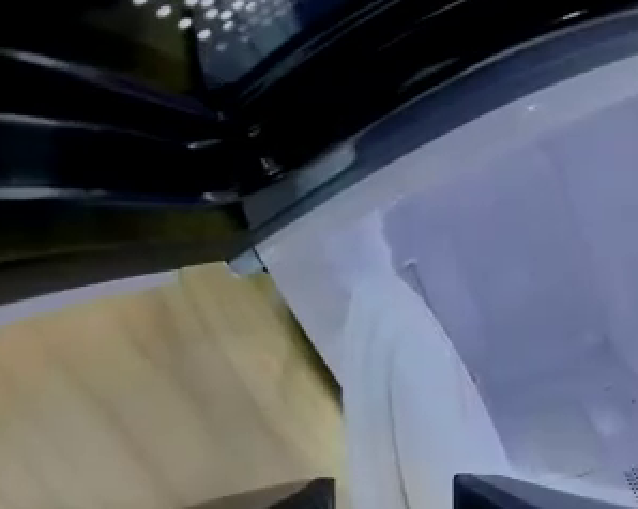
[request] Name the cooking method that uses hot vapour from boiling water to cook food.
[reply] Steaming.
[request] How much deeper does the point near (399,400) sit in the image than point (172,430), in millimetres?
[reply] Subtracting the depth of point (172,430) from that of the point near (399,400) gives 68 mm.
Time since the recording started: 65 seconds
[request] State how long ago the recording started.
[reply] The recording started 65 seconds ago.
[request] Depth-wise, how much farther is point (525,197) than point (95,289), in millimetres?
[reply] Measured from the camera, point (525,197) sits behind point (95,289) by 219 mm.
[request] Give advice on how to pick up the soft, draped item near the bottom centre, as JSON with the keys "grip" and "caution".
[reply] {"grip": "pinch a fold of the fabric", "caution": "lift slowly so it does not snag on the edge"}
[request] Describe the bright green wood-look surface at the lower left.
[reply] It's light tan, not green.
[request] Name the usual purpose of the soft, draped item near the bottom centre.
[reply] Wiping or drying surfaces.
